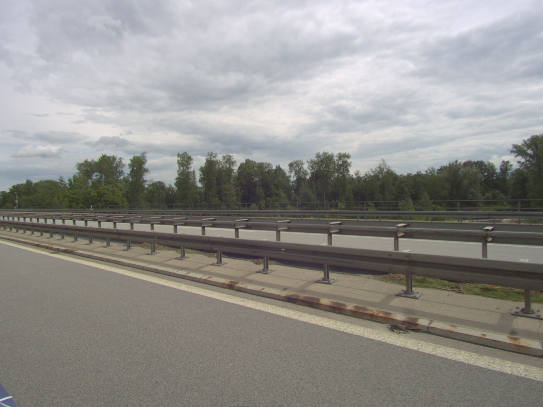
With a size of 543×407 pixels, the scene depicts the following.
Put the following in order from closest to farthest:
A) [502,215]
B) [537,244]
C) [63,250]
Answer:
[537,244], [63,250], [502,215]

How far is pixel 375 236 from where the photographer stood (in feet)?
22.8

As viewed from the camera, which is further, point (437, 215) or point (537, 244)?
point (437, 215)

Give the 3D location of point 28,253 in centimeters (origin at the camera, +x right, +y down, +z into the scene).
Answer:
(-855, 170, 1128)

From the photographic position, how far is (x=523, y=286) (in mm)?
3948

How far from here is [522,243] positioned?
18.2ft

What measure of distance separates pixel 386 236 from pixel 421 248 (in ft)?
9.50

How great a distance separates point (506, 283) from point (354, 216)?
54.8ft

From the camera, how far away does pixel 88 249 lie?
10.8 m

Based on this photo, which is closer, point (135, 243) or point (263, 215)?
point (135, 243)

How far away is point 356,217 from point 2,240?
18.7 m

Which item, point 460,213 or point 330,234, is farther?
point 460,213

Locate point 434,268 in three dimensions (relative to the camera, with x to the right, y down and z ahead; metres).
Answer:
(2.09, 0.81, 4.55)

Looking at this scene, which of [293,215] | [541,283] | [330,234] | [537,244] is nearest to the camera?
[541,283]

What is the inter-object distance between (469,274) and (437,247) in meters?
5.48

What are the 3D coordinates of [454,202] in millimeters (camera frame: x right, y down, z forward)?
(9528, -33, 18565)

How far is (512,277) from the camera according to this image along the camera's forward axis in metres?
4.06

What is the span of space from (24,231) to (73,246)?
9.66 m

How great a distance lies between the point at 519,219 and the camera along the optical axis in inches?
626

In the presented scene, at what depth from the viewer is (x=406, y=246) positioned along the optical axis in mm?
9760

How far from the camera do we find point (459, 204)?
1843 centimetres

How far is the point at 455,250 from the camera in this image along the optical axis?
28.8 ft

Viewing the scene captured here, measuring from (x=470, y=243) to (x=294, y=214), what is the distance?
17.2m
